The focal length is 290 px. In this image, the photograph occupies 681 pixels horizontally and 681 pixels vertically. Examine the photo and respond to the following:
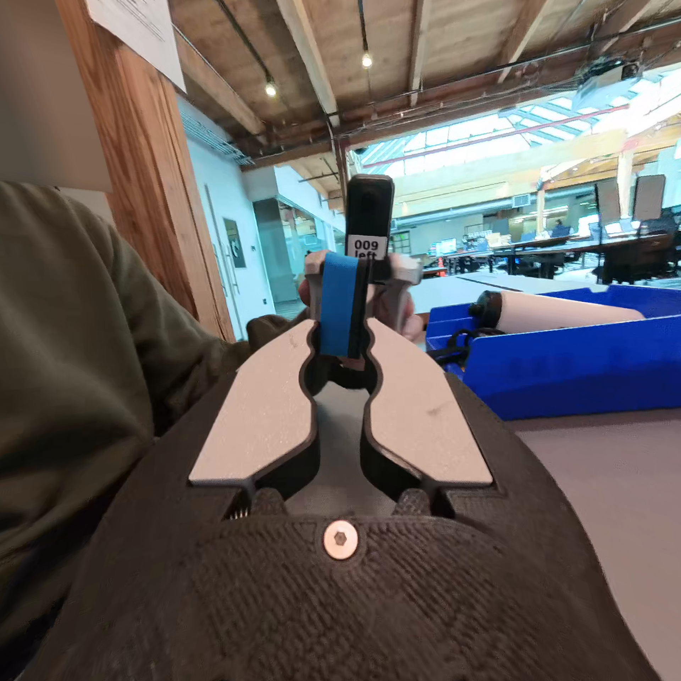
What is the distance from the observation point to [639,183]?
2.156m

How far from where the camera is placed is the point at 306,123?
452.6 centimetres

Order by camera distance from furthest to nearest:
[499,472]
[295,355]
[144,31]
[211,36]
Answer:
[211,36], [144,31], [295,355], [499,472]

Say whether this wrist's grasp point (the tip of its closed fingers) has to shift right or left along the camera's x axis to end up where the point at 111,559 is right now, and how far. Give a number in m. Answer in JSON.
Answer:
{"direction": "left", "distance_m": 0.041}

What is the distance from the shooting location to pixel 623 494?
0.686ft

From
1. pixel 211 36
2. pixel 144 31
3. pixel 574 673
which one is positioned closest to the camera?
pixel 574 673

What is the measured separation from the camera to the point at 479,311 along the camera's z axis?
1.419ft

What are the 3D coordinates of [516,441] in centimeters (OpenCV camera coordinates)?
(4.5, 2.6, 7.2)

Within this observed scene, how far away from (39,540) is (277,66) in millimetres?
4930

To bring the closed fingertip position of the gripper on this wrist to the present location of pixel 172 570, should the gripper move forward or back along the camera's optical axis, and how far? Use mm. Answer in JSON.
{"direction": "back", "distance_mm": 98}

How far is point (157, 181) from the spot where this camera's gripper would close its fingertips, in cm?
84.2

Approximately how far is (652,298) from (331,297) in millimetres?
494

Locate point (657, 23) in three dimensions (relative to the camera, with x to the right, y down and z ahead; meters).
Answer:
(3.718, -3.718, 3.352)

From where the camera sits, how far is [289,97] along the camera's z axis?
4.178 meters

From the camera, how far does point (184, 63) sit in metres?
2.942

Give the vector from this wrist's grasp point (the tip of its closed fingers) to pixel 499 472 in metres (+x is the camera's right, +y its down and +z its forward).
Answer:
(0.036, 0.038, -0.080)

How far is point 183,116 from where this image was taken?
11.112ft

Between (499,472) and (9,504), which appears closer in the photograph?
(499,472)

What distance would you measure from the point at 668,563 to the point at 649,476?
0.081 metres

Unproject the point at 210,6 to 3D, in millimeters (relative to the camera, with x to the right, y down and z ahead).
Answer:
(-1226, -3138, 2688)

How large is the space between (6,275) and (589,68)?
19.954ft

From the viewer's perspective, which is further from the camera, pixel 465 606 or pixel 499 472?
pixel 499 472

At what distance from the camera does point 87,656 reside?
3.8 cm

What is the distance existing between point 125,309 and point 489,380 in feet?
1.365

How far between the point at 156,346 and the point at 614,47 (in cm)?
636.1

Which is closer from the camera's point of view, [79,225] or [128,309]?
[79,225]

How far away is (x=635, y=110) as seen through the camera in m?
4.496
